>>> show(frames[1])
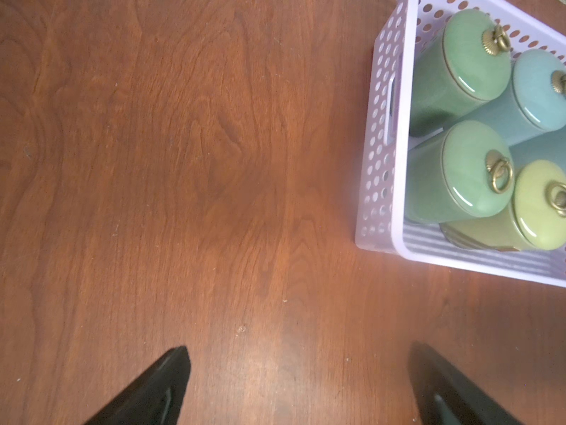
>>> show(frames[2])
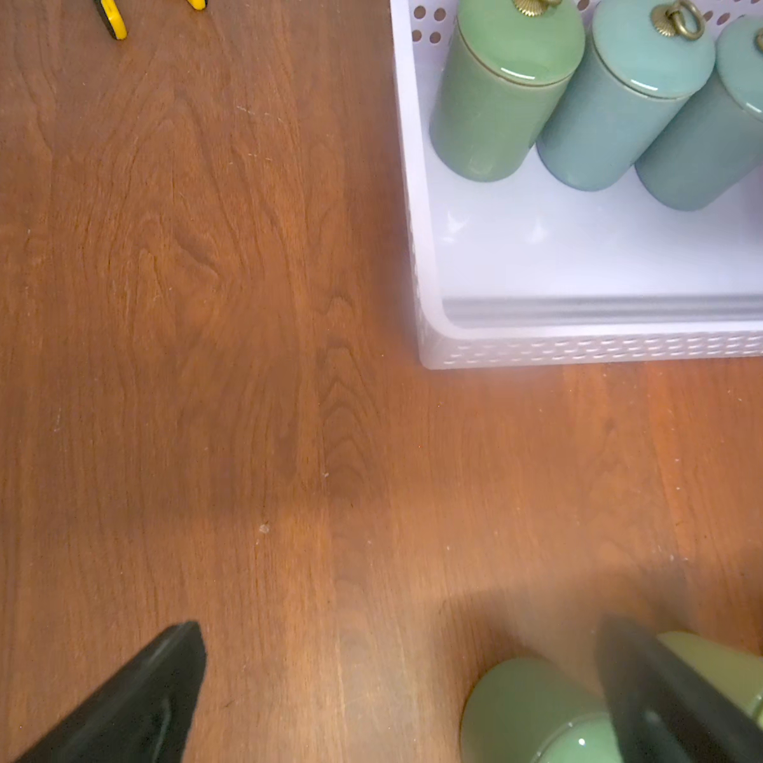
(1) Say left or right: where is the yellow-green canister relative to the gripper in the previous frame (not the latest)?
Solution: Right
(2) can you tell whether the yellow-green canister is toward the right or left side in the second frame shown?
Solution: Right
